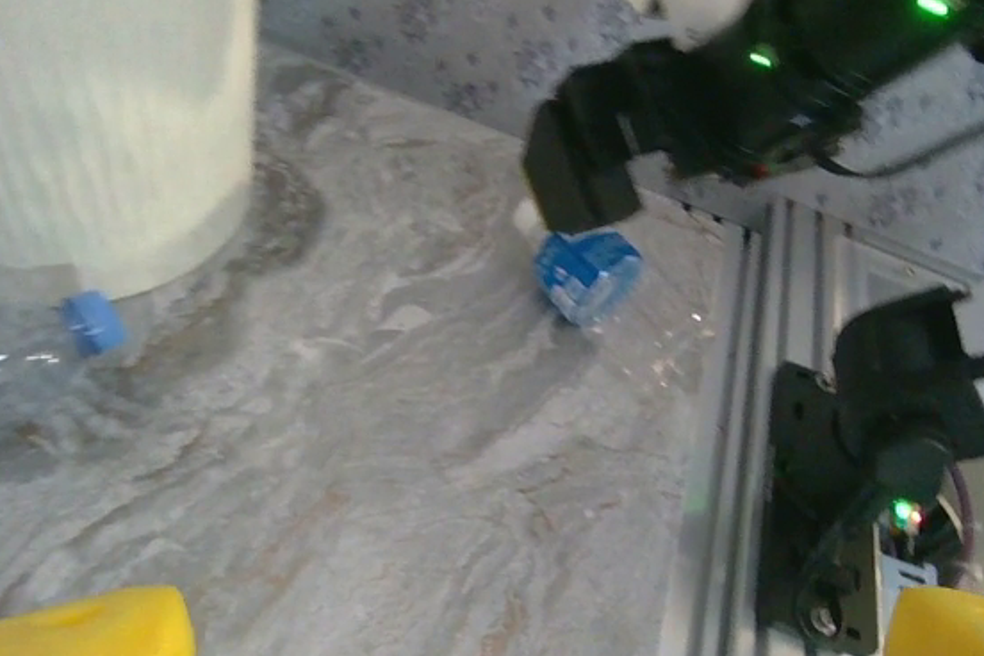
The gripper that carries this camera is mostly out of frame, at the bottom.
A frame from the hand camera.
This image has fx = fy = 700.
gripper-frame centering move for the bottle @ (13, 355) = 28.2 cm left; 8.5 cm down
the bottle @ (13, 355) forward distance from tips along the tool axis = 26.7 cm
